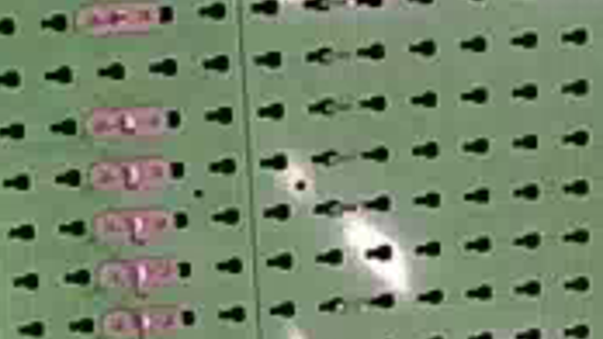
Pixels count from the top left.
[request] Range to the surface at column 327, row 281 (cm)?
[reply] Approximately 76.6cm.
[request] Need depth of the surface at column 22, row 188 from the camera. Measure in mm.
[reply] Estimated at 703mm.
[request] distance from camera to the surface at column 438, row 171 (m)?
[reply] Looks like 0.767m.
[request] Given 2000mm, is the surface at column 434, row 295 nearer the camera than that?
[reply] Yes
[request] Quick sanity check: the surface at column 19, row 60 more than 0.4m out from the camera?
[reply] Yes
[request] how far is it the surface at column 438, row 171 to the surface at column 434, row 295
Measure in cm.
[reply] 13.1cm
